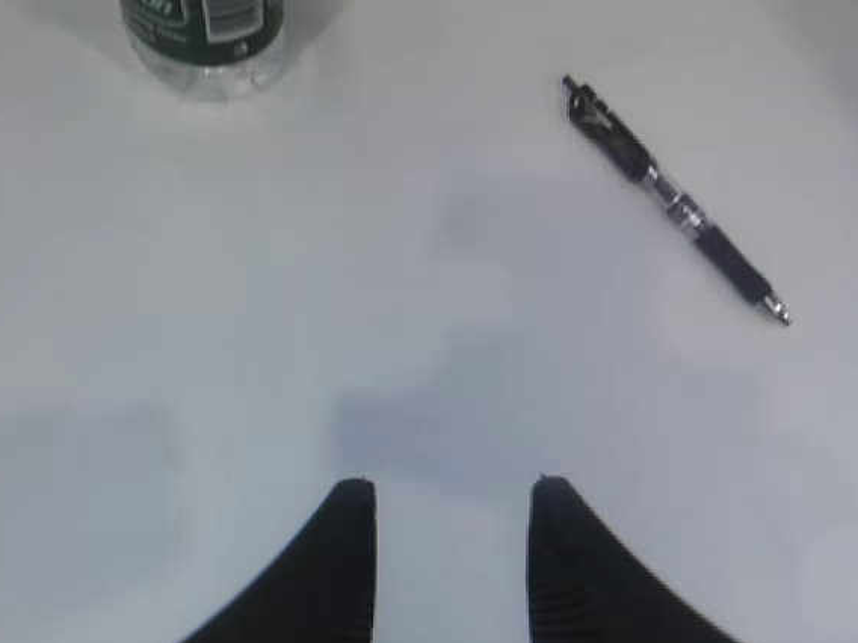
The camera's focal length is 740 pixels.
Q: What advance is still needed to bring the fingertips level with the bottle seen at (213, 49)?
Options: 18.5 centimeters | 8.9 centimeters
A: 18.5 centimeters
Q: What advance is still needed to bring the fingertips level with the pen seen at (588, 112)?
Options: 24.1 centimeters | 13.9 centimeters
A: 24.1 centimeters
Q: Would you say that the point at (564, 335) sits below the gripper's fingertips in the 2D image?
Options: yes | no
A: no
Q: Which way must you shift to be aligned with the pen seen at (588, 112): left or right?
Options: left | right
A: right
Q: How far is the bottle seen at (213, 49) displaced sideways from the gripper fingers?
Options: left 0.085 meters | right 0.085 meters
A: left 0.085 meters
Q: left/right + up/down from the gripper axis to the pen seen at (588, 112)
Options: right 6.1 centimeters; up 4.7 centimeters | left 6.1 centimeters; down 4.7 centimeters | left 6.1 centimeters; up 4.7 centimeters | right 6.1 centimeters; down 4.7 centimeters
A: right 6.1 centimeters; up 4.7 centimeters
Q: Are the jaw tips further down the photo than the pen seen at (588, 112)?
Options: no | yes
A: yes
